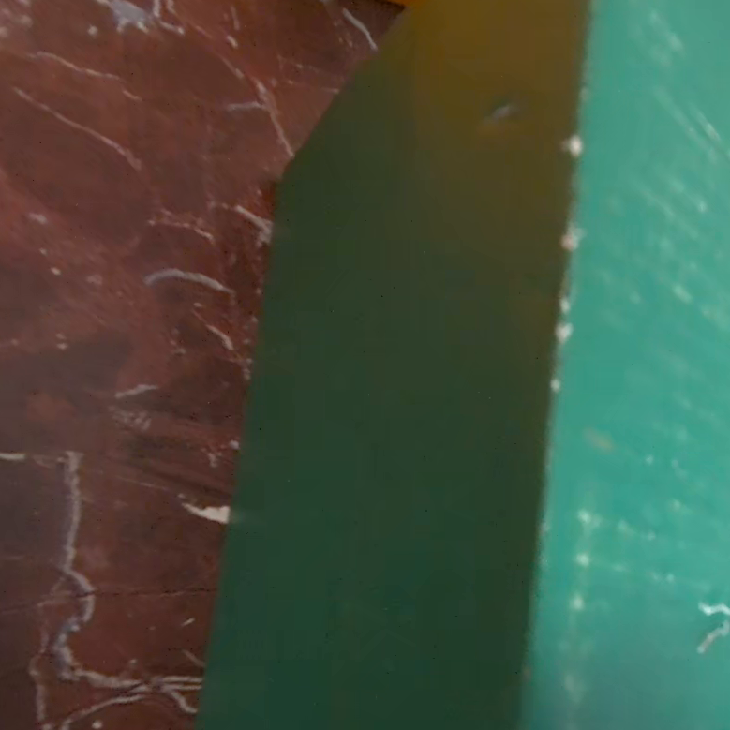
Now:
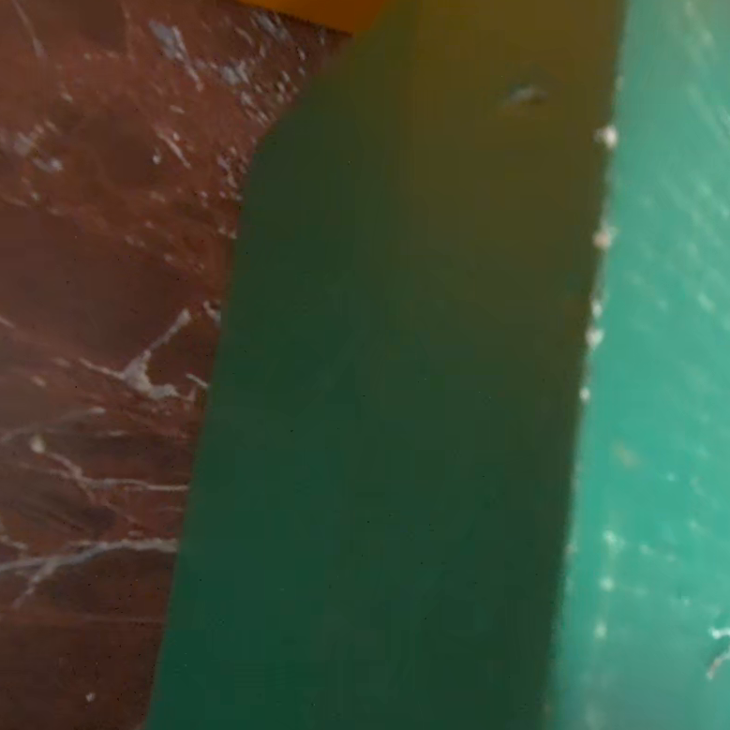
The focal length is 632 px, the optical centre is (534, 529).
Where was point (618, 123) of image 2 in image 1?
moved
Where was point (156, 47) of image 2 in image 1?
out of view
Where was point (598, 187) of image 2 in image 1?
moved
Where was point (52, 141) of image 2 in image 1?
out of view
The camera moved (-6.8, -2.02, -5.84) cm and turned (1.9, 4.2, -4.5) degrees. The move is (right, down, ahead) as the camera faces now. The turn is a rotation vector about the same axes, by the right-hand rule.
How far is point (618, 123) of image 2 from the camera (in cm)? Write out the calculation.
In image 1: it moved, so can't triangulate
Depth ~ 6.0 cm
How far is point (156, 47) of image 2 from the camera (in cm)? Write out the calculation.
In image 1: out of view, so can't triangulate
Depth ~ 13.8 cm
